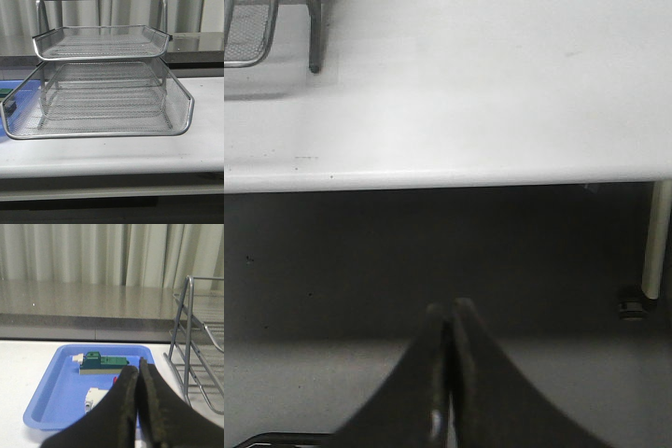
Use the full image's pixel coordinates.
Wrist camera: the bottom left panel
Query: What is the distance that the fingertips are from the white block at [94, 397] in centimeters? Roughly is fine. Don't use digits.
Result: thirty-five centimetres
